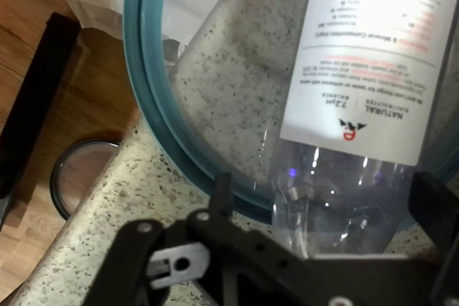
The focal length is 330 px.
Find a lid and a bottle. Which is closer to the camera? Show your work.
Lid: at (211, 98), depth ≈ 22.9 cm
Bottle: at (377, 37), depth ≈ 15.2 cm
Comparison: 15.2 < 22.9
Closer to the camera: bottle
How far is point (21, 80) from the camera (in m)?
1.023
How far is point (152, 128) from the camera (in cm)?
20.6
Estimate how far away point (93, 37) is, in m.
1.018
